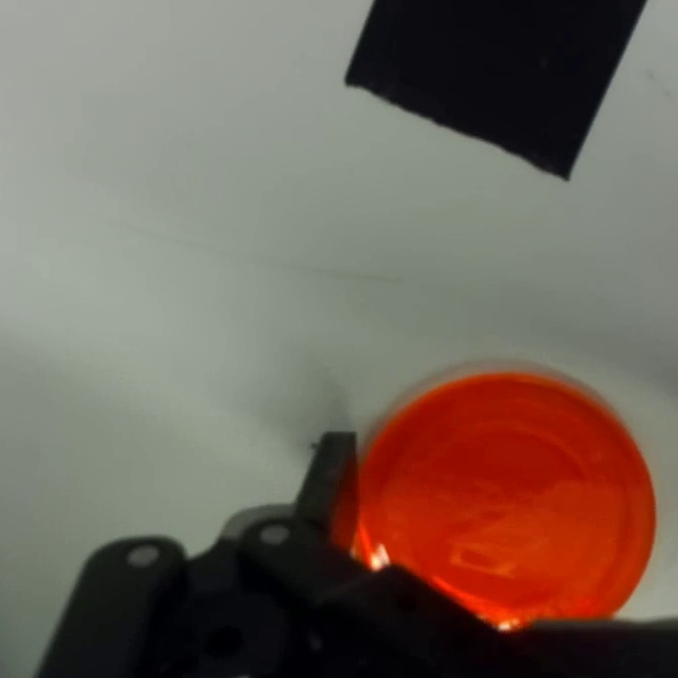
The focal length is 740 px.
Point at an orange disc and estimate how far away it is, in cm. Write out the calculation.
Position in the image: (504, 476)
Opposite edges: (380, 432), (647, 559)
Size in the image = sqrt((647 - 380)^2 + (559 - 432)^2) = 296 px
Physical size: about 6.5 cm
Depth = focal length * physical size / size in the image = 740 * 6.5 / 296 = 16.2 cm
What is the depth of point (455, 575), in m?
0.161
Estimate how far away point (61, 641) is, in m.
0.092
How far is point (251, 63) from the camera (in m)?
0.146
